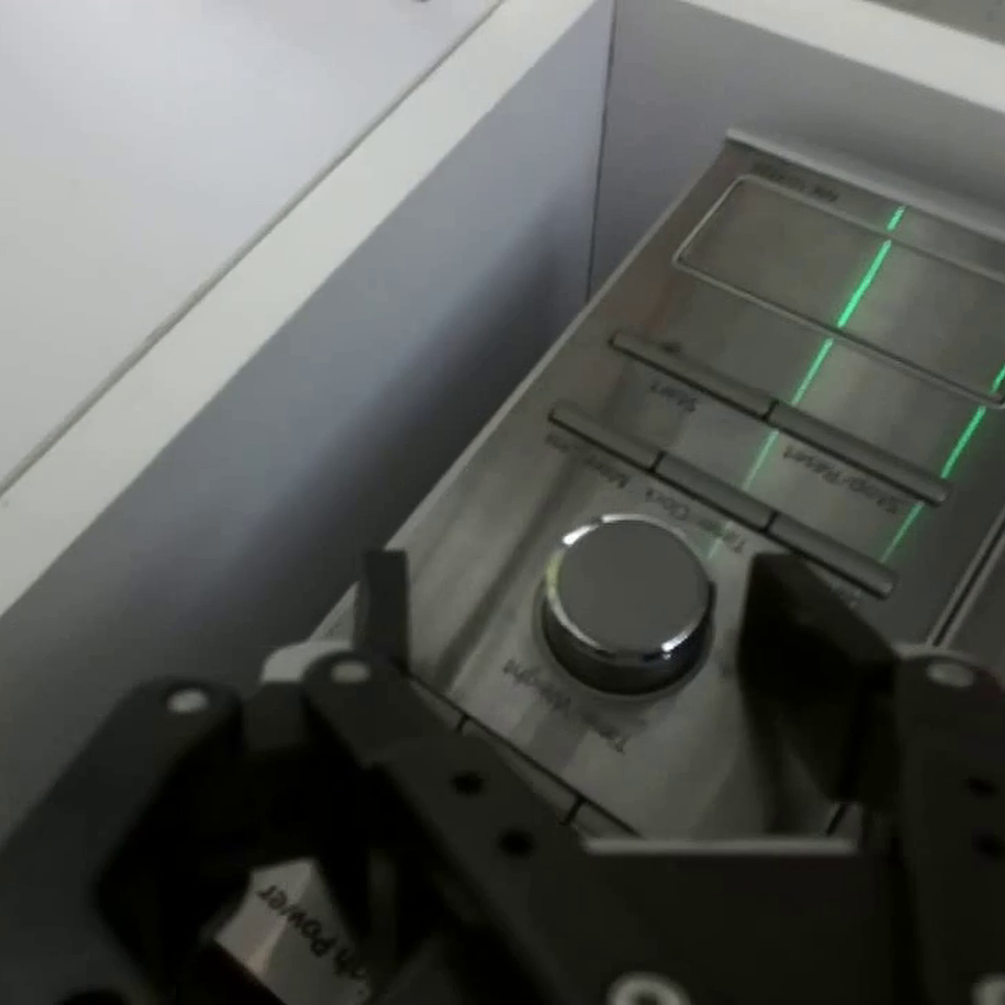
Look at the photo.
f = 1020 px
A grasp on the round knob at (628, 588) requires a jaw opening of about 26mm.
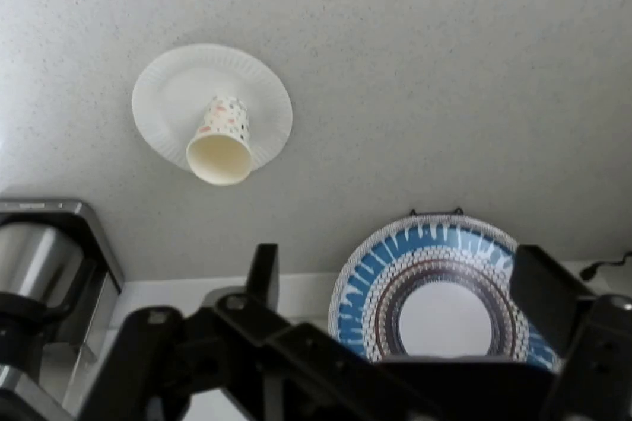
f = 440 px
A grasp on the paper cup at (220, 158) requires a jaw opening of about 77mm.
